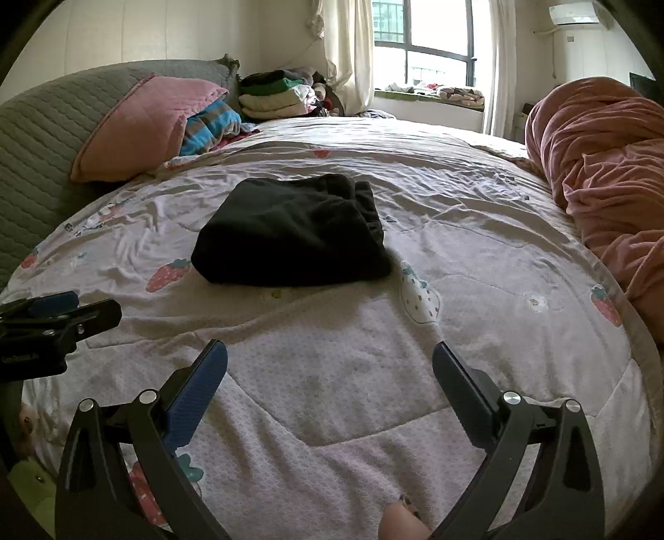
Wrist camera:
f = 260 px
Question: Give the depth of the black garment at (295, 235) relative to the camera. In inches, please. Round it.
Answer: 9

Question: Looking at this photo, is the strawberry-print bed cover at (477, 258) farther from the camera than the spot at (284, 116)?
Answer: no

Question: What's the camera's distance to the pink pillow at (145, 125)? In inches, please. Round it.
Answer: 22

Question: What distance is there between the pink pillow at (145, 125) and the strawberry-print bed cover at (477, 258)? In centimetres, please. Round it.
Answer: 93

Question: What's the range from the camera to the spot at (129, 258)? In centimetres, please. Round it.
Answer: 32

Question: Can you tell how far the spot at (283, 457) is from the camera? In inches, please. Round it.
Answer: 5

